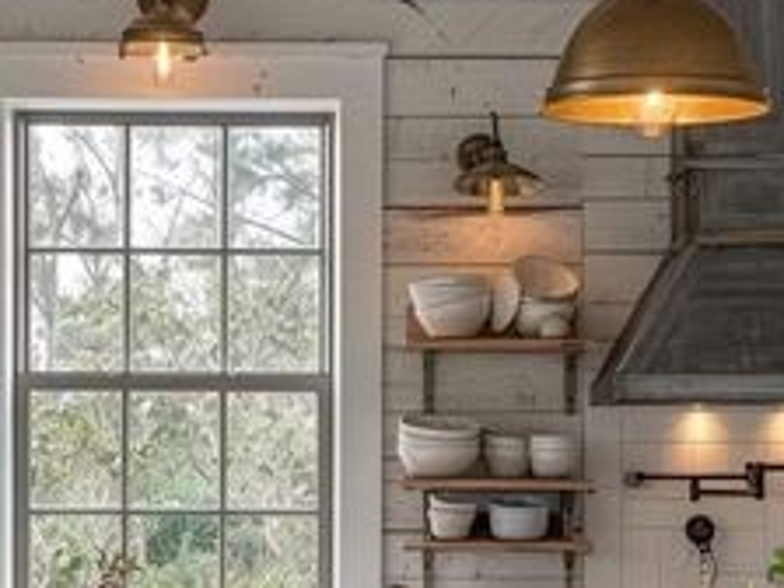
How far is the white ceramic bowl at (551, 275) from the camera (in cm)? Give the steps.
Opposite edges: (515, 277), (579, 277)
Physical size ~ 16.0 cm
Apparent size = 579 - 515 = 64 px
Focal length ~ 2530 px
Distance from the camera = focal length * physical size / apparent size = 2530 * 16.0 / 64 = 632.5 cm
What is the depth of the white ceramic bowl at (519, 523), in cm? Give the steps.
Opposite edges: (488, 520), (550, 520)
Physical size ~ 15.4 cm
Apparent size = 550 - 488 = 62 px
Distance from the camera = focal length * physical size / apparent size = 2530 * 15.4 / 62 = 628.4 cm
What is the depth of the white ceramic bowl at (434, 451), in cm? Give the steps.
Opposite edges: (396, 447), (480, 447)
Physical size ~ 20.7 cm
Apparent size = 480 - 396 = 84 px
Distance from the camera = focal length * physical size / apparent size = 2530 * 20.7 / 84 = 623.5 cm
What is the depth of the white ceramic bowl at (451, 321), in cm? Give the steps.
Opposite edges: (416, 321), (489, 313)
Physical size ~ 18.0 cm
Apparent size = sqrt((489 - 416)**2 + (321 - 313)**2) = 73 px
Distance from the camera = focal length * physical size / apparent size = 2530 * 18.0 / 73 = 623.8 cm
